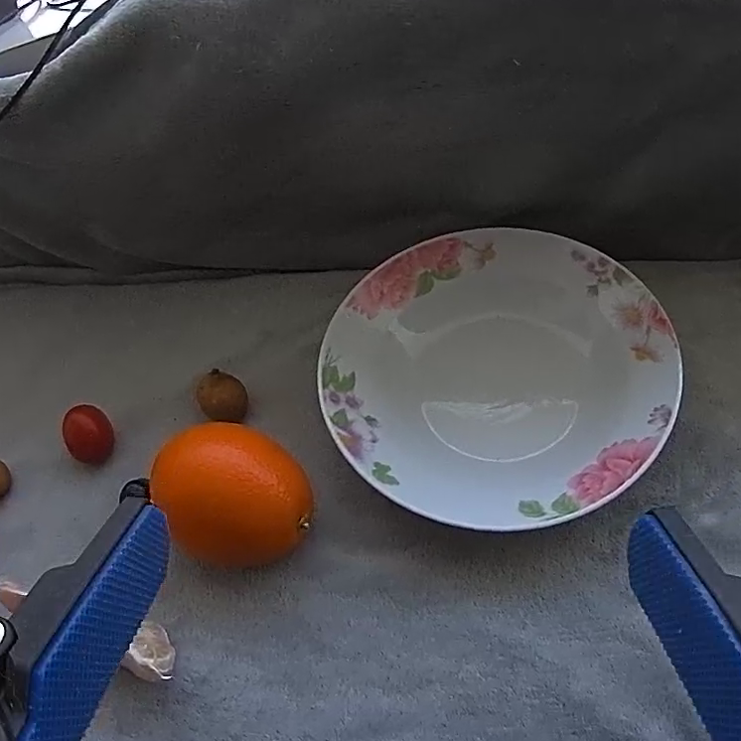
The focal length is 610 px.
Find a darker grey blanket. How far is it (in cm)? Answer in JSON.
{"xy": [635, 96], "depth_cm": 27.7}
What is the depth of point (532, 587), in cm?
25.0
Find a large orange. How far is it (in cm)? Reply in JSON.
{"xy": [231, 496], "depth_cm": 24.0}
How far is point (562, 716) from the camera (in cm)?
20.9
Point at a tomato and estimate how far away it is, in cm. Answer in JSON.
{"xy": [88, 433], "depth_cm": 30.8}
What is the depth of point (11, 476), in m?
0.323
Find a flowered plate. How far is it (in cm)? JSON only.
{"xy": [502, 374], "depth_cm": 32.1}
